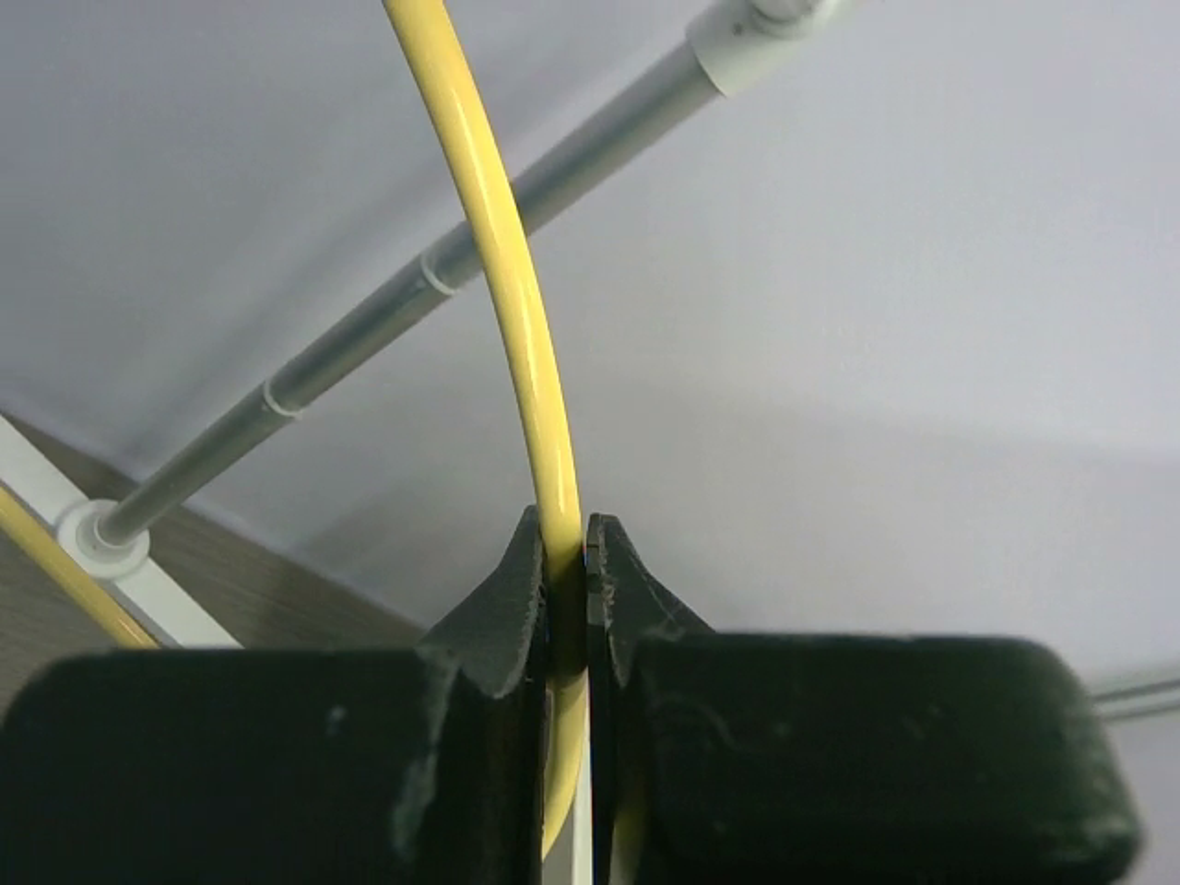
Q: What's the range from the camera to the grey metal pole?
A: Approximately 23.6 centimeters.
